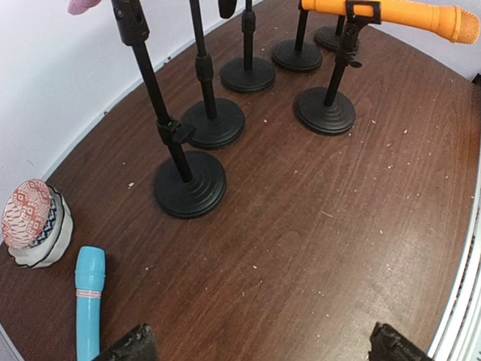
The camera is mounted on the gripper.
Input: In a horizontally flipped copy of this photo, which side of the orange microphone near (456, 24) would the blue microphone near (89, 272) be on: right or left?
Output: right
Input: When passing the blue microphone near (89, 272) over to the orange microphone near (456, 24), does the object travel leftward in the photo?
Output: no
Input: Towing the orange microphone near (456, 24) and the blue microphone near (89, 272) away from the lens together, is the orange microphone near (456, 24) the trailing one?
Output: yes
